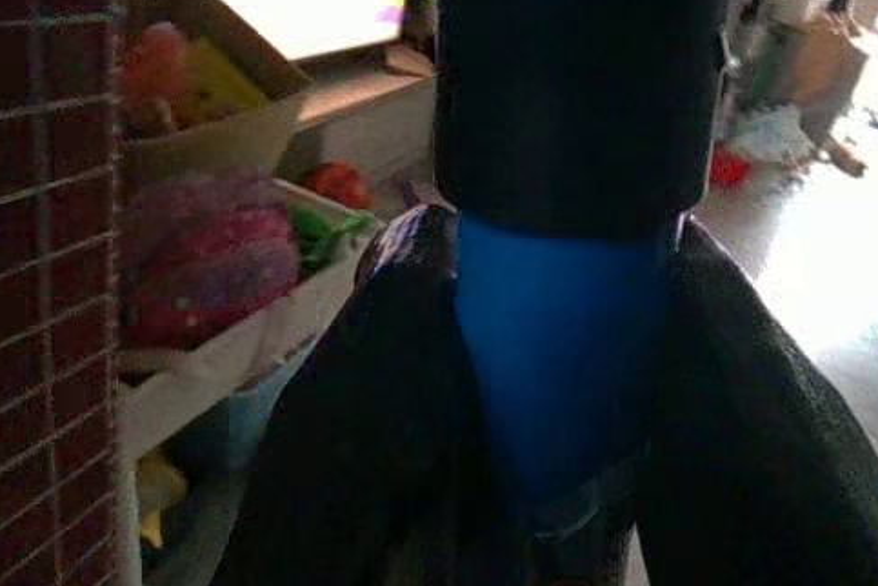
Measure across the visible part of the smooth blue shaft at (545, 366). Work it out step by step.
Real size: about 1.7 cm
Opposite edges: (473, 359), (653, 378)
Size in pixels = sqrt((653 - 473)^2 + (378 - 359)^2) = 181 px
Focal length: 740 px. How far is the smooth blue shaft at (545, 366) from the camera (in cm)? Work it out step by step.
Distance from the camera = focal length * real size / size in pixels = 740 * 1.7 / 181 = 7.0 cm
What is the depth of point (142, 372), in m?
0.717
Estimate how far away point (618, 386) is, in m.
0.067
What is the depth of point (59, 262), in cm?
47.4
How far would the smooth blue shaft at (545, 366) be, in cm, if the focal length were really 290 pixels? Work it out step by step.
Distance from the camera = focal length * real size / size in pixels = 290 * 1.7 / 181 = 2.7 cm
